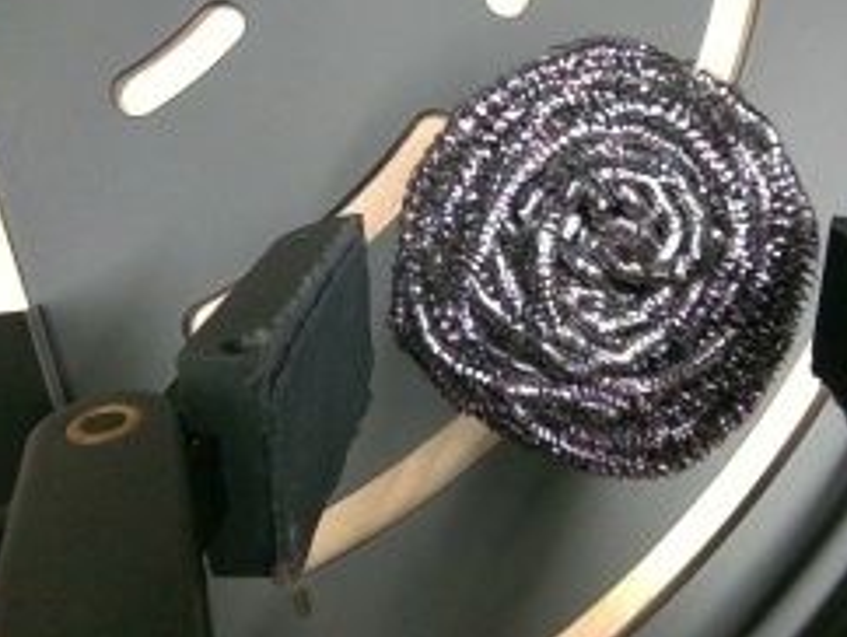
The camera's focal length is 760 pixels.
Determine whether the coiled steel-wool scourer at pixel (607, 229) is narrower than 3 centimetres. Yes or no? No
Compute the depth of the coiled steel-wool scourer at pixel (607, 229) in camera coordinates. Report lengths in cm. Approximately 8.2 centimetres.
